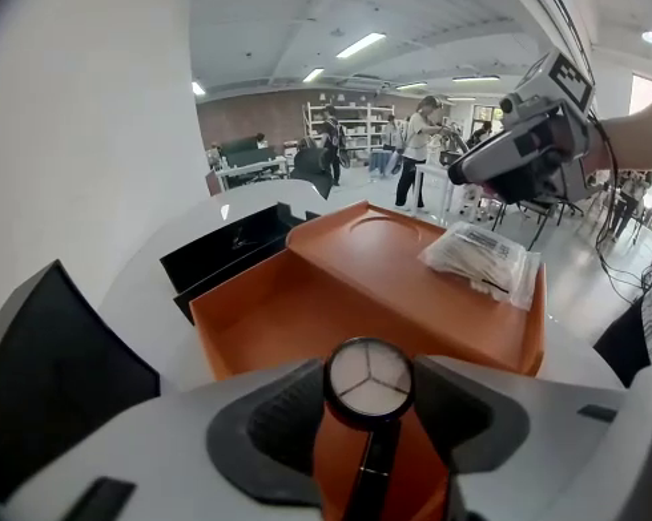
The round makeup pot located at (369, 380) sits 4 inches from the camera.
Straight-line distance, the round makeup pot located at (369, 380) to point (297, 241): 6 inches.
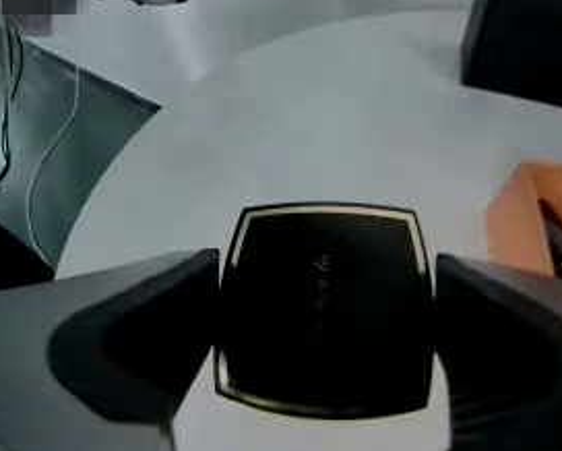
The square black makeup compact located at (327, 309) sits 4 inches from the camera.
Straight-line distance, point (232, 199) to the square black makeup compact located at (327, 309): 5 inches.
